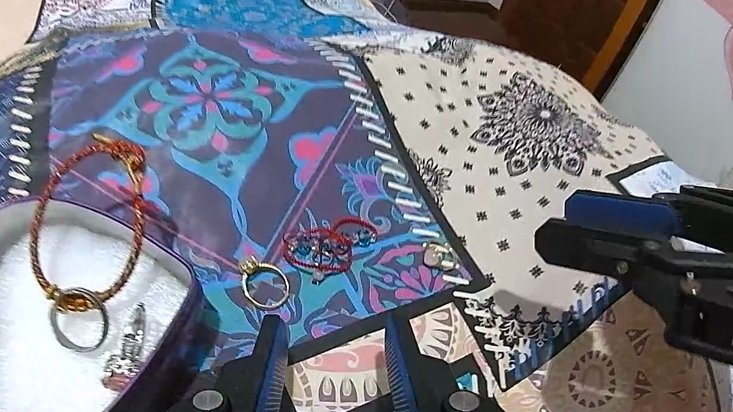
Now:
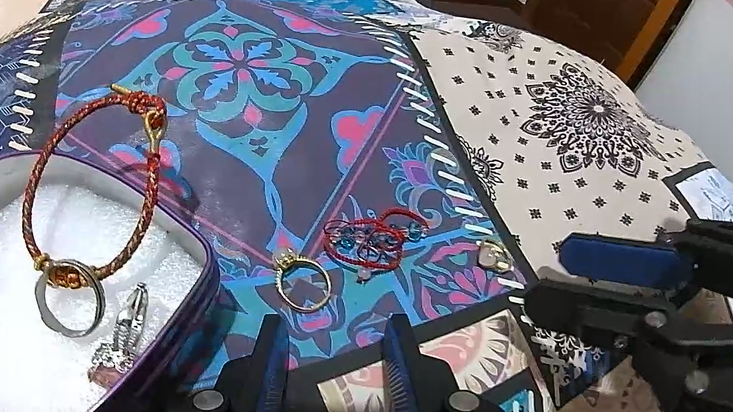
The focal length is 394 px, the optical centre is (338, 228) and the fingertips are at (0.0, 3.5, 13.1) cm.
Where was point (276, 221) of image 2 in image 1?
[241, 233]
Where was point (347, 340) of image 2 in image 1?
[303, 332]
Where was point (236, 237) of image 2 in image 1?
[208, 248]
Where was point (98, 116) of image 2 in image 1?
[85, 161]
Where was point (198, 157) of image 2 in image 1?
[173, 180]
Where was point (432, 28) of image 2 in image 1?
[389, 48]
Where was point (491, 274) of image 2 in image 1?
[436, 272]
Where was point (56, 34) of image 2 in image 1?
[45, 71]
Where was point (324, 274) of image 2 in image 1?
[283, 277]
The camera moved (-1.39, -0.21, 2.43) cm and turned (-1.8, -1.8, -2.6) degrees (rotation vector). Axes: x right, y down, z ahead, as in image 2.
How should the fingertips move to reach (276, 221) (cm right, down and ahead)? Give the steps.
Match in image 1: (241, 233)
Lens distortion: too large to triangulate
Depth by eye ≈ 15.1 cm
Right of the camera = (x − centre x) × depth ÷ focal length = (276 − 338) × 15.1 ÷ 394 = -2.4 cm
Down from the camera = (y − centre y) × depth ÷ focal length = (221 − 228) × 15.1 ÷ 394 = -0.3 cm
Offset = (right, down, depth) − fingertips = (-2.4, -0.3, 15.1) − (0.0, 3.5, 13.1) = (-2.4, -3.8, 2.0) cm
If I closed now, would that point be between the fingertips? no
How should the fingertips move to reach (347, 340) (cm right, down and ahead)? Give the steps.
Match in image 1: (303, 332)
Lens distortion: small
With the camera's turn undone = (303, 332) rotated by (1.8, 1.8, 2.6) degrees = (311, 317)
Parallax in x = 311 − 347 = -36 px
Pixels from centre = 311 − 338 = -27 px
Depth = (focal length × move right − pixels from centre × move ahead) ÷ parallax = (394 × (-1.39) − (-27) × 2.43) ÷ (-36) = (-547.66 − (-65.61)) ÷ (-36) = -482.05 ÷ (-36) = 13.4 cm
Right of the camera = (x − centre x) × depth ÷ focal length = (347 − 338) × 13.4 ÷ 394 = 0.3 cm
Down from the camera = (y − centre y) × depth ÷ focal length = (340 − 228) × 13.4 ÷ 394 = 3.8 cm
Offset = (right, down, depth) − fingertips = (0.3, 3.8, 13.4) − (0.0, 3.5, 13.1) = (0.3, 0.3, 0.3) cm
If I closed now, would that point be between the fingertips? yes
